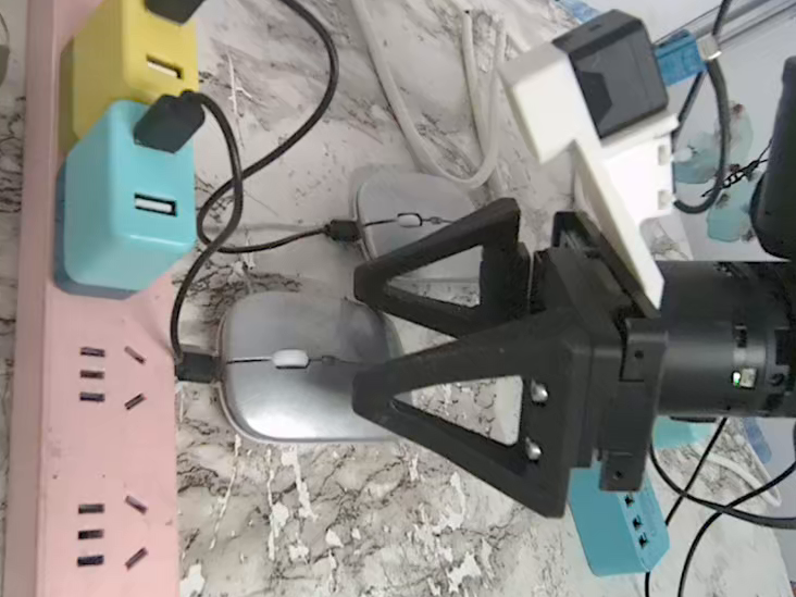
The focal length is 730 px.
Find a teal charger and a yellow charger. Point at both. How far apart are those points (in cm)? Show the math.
Teal charger: at (125, 183), depth ~ 19.3 cm
Yellow charger: at (133, 51), depth ~ 20.8 cm
Difference in the image plane ~ 3.6 cm
Depth difference = 20.8 - 19.3 = 1.5 cm
Straight-line distance = sqrt(difference in the image plane**2 + depth difference**2) = sqrt(3.6**2 + 1.5**2) = 3.9 cm
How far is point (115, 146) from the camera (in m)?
0.194
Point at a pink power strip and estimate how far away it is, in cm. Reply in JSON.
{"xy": [96, 409], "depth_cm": 21.4}
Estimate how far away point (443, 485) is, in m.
0.356
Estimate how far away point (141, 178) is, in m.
0.196
